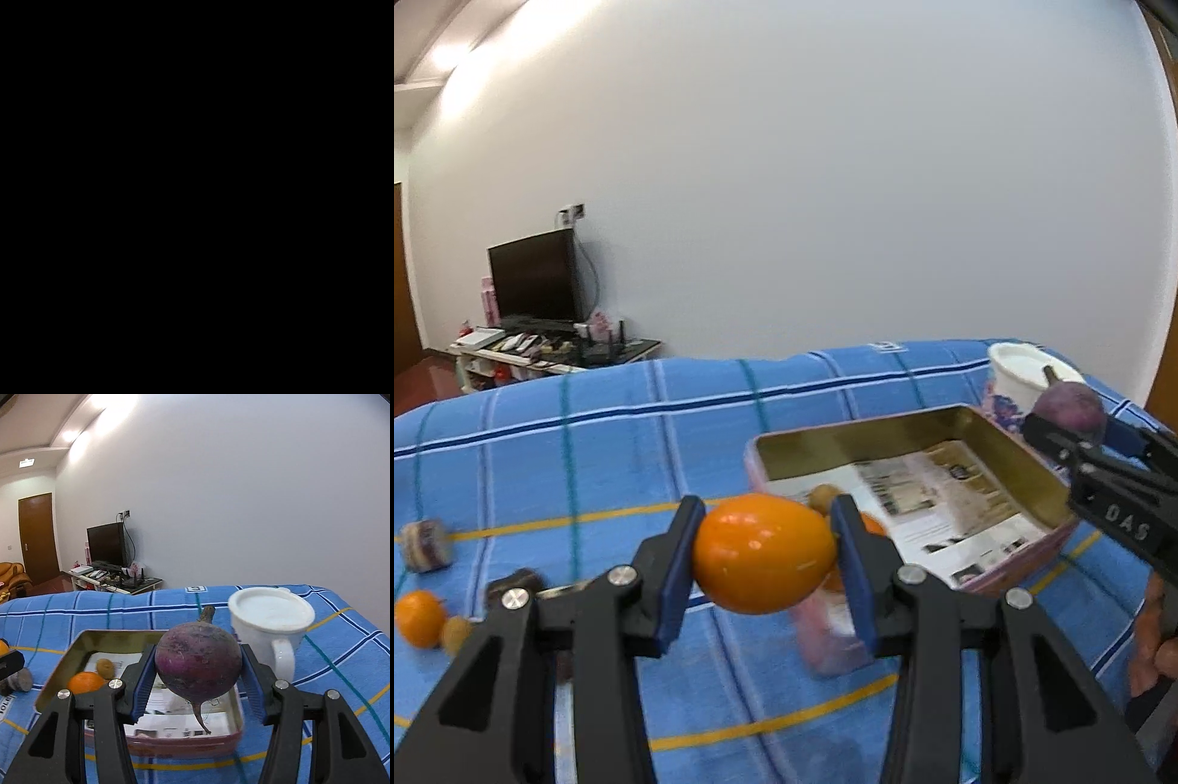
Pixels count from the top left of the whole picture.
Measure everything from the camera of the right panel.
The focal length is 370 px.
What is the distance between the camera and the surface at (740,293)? 1350 mm.
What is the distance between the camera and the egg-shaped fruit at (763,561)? 85 mm.
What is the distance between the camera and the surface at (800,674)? 143 mm.
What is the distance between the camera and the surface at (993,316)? 1084 mm.
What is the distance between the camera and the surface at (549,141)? 1267 mm.
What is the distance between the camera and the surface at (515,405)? 249 mm.
